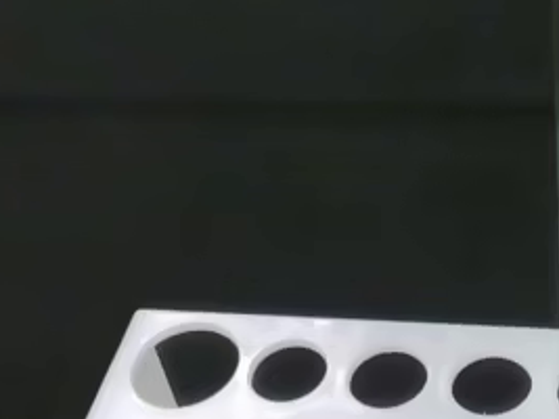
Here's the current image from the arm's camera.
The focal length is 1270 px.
Please report the distance between the lens and the point at <32, 26>.

0.693 metres

Which would the camera see as farther away: the point at <390, 350> or the point at <51, 200>?

the point at <51, 200>

In this image, is the point at <34, 317> over 0.4 metres away from the camera? (yes/no)

yes

